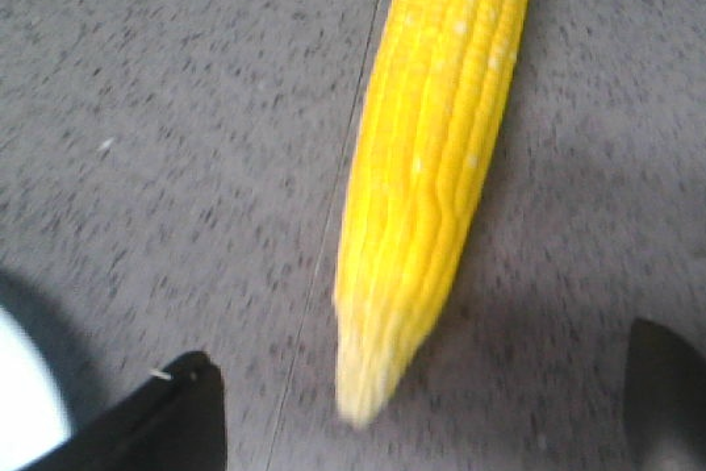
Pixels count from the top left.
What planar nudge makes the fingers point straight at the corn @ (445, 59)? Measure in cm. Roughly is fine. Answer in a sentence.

Aligning the claw with the corn in the gripper frame takes 1 centimetre right and 4 centimetres up.

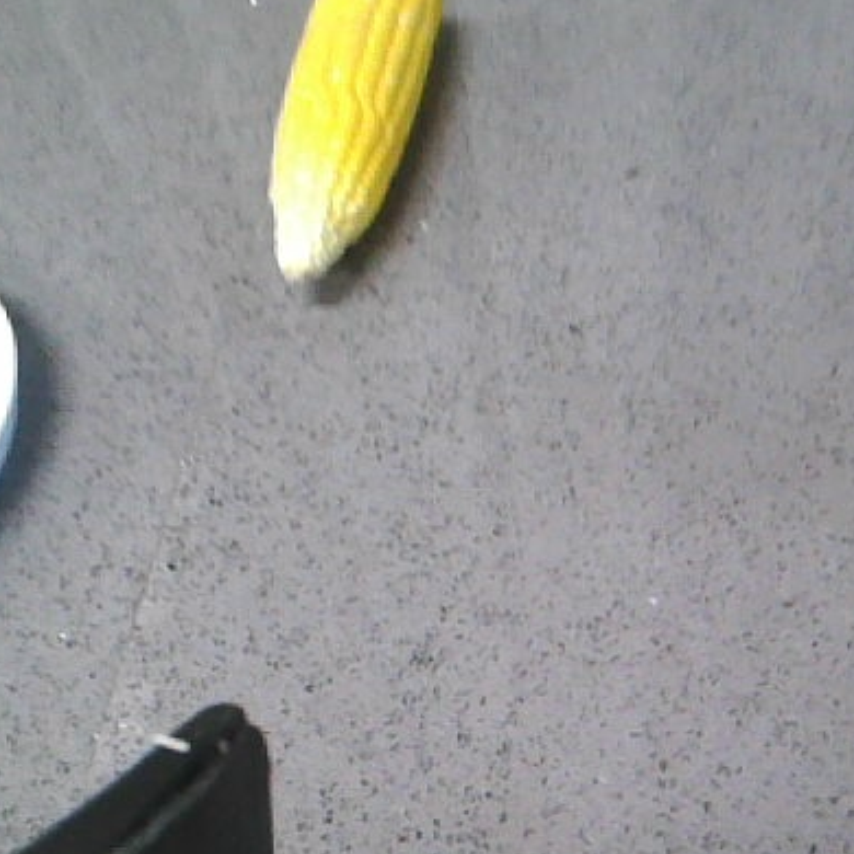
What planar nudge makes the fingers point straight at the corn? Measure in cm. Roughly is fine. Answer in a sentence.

Aligning the claw with the corn in the gripper frame takes 8 centimetres left and 6 centimetres up.

